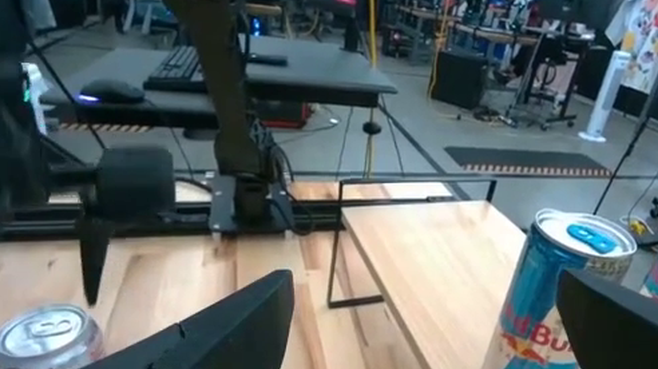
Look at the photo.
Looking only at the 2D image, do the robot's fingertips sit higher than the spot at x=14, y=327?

yes

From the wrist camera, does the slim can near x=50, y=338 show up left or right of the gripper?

left

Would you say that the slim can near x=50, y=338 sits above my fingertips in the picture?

no

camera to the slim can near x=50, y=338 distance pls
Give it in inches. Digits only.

12.2

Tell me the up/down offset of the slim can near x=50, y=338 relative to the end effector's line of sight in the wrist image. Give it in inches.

5.5 down

